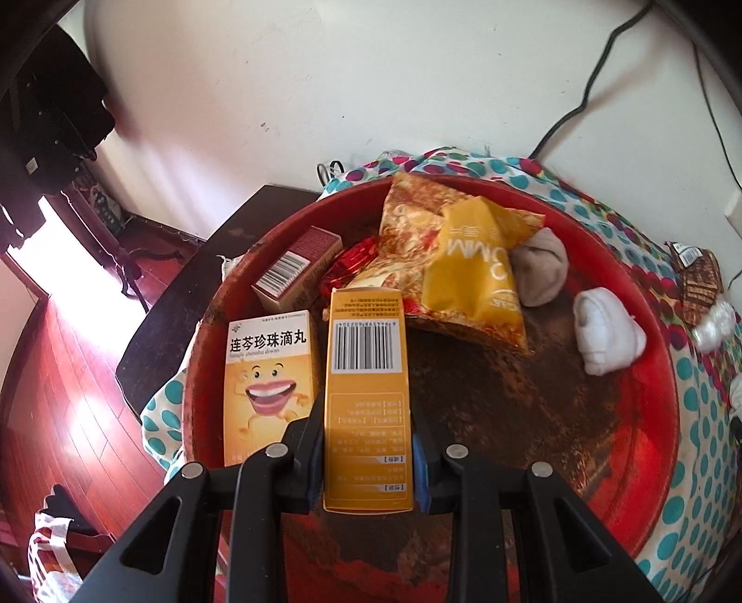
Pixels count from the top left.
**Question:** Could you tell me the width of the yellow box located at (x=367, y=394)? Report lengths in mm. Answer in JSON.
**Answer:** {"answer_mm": 30}

